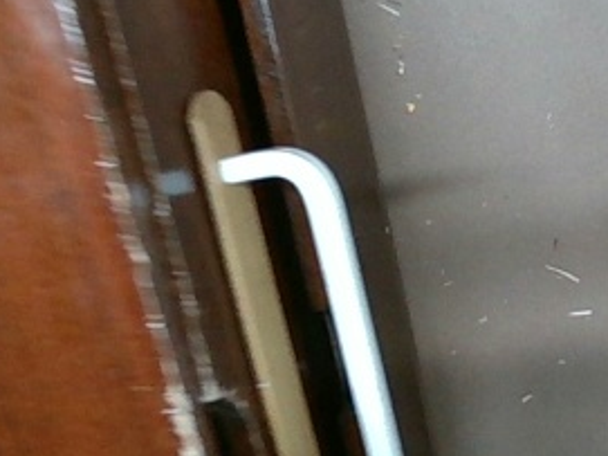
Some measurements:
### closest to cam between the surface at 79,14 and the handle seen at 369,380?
surface at 79,14

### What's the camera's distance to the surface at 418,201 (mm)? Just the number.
407

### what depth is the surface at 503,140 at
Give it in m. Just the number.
0.390

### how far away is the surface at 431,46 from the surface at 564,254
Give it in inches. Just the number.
4.4

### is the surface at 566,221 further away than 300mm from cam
yes

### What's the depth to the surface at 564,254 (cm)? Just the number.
39.4

